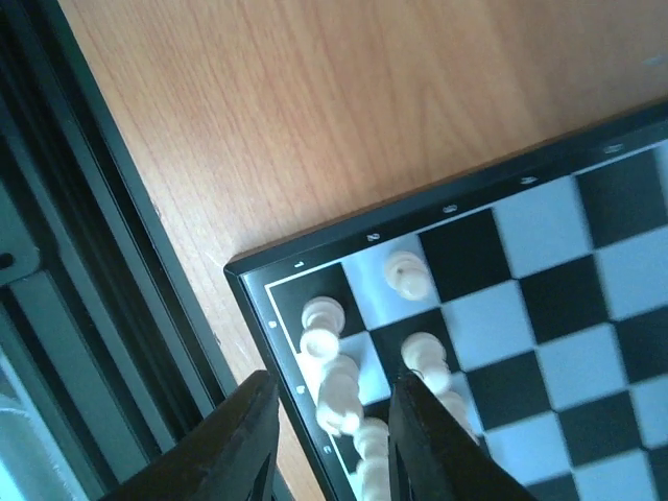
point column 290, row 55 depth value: 164 mm
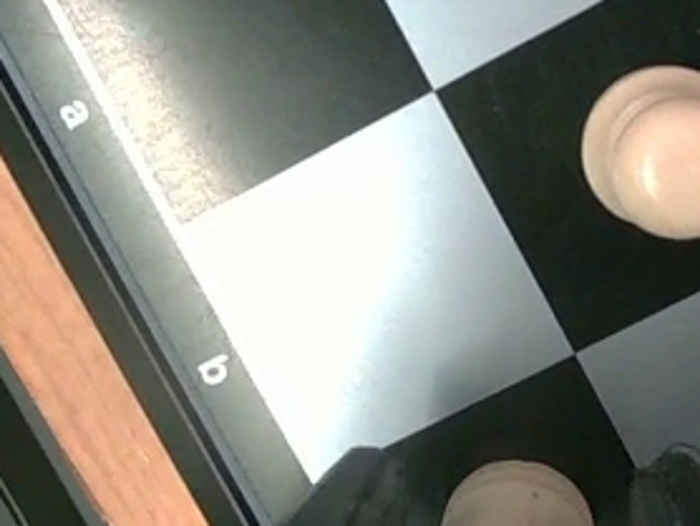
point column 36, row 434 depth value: 166 mm
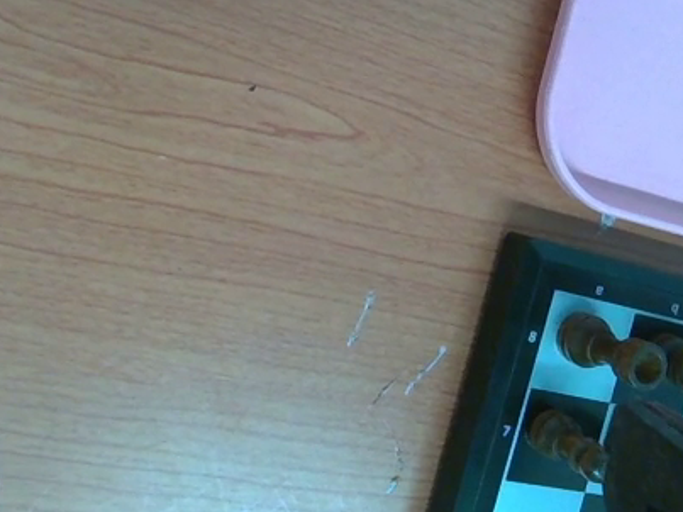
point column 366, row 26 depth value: 202 mm
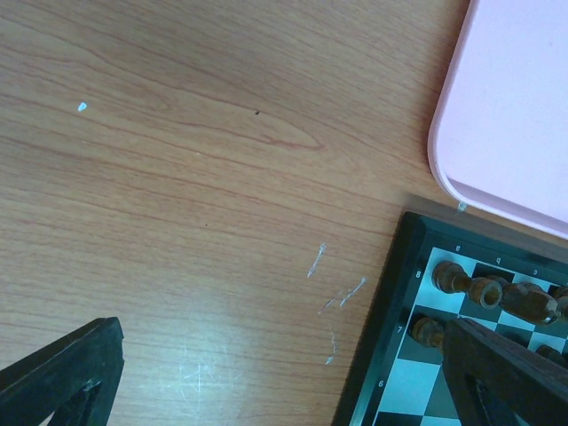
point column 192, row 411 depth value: 175 mm
